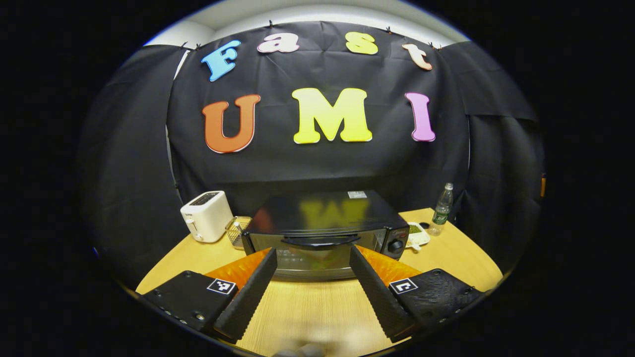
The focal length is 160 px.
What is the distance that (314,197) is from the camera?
1.359 ft

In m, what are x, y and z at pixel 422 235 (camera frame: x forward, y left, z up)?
(0.404, -0.349, -0.196)

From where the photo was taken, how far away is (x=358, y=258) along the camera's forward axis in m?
0.116

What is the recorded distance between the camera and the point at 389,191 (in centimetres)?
67.9

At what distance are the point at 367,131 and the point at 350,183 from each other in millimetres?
271

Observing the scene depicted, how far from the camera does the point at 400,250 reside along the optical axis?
0.248m

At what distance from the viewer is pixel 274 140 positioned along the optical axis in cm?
62.0

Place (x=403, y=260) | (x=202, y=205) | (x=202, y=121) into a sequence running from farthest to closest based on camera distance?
(x=202, y=121)
(x=202, y=205)
(x=403, y=260)

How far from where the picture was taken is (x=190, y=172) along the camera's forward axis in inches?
25.27

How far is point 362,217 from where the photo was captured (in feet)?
0.950

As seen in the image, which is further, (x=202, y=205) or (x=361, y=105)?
(x=361, y=105)

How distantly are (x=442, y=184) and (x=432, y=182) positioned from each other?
0.088 meters

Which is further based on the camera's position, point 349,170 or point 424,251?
point 349,170

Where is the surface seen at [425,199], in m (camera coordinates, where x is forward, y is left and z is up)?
(0.701, -0.591, -0.102)

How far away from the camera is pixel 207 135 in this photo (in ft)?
1.947

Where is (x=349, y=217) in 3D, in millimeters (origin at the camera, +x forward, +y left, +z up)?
(295, -66, -76)

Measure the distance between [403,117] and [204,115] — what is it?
947 mm

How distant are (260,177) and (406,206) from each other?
720 mm

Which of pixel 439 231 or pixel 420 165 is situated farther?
pixel 420 165

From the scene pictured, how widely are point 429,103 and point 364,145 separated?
1.555 ft

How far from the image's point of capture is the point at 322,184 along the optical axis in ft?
2.162

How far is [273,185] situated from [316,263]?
45.1cm

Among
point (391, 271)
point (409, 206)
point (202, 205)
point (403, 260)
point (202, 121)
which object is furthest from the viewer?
point (409, 206)
